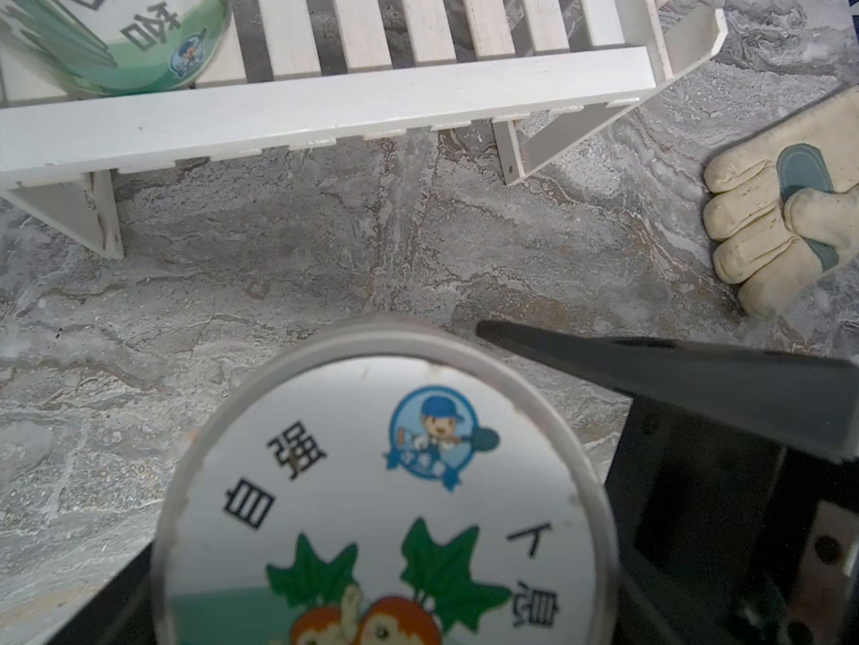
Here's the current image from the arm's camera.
### Gripper-to-seed container at x=383, y=531 alignment offset, please.
1 mm to the left; 22 mm up.

### How far into the scene is the seed container at x=383, y=531, counting from the camera?
77 mm.

